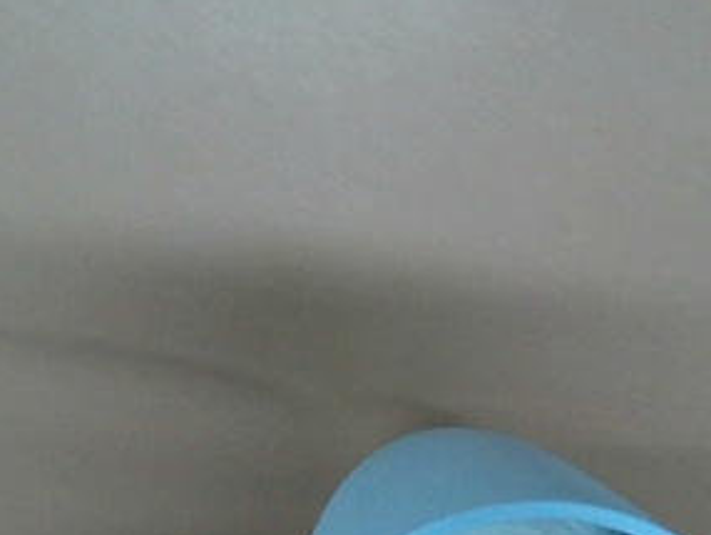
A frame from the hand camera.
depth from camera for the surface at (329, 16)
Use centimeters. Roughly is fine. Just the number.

26

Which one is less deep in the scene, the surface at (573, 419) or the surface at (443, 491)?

surface at (443, 491)

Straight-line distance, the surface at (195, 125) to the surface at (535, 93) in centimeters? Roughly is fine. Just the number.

9

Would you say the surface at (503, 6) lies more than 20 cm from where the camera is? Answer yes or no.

yes

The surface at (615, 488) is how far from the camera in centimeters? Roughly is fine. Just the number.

29

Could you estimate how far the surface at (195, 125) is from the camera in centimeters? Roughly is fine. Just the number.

26

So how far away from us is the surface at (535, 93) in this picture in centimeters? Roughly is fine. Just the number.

27

